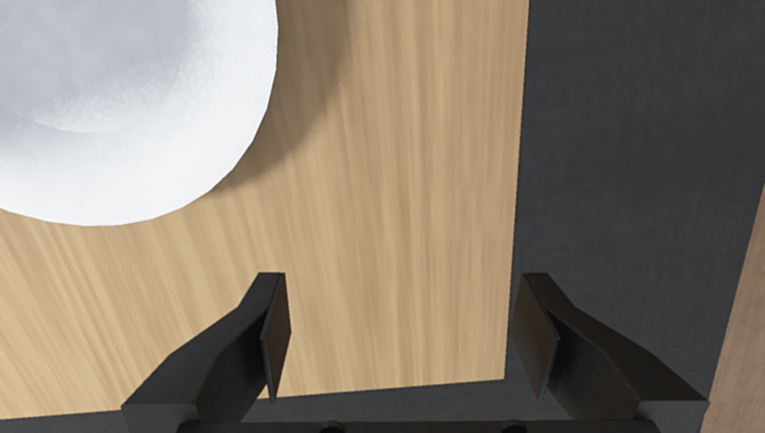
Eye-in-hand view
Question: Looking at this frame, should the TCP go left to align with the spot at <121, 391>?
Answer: yep

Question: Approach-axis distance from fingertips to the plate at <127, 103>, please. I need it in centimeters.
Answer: Looks like 6.3 cm.

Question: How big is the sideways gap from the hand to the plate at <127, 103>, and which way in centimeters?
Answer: Just about 10.3 cm to the left.

